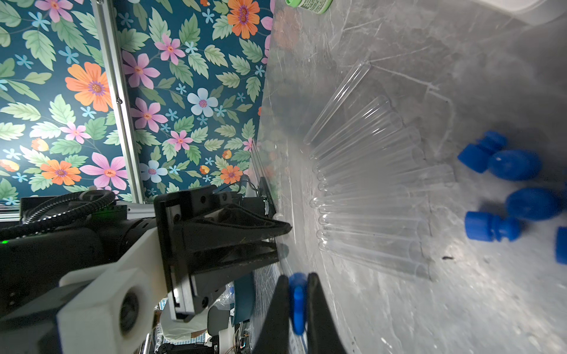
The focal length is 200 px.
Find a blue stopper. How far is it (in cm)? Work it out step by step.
Position in the image: (487, 227)
Edge pixels: (490, 241), (494, 215)
Apparent span = sqrt((494 - 490)**2 + (241 - 215)**2) = 26 px
Real span ~ 1.3 cm
Depth = focal length * real span / apparent span = 200 * 1.3 / 26 = 10.0 cm
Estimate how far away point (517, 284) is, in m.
0.10
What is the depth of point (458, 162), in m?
0.13
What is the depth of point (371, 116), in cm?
20.2
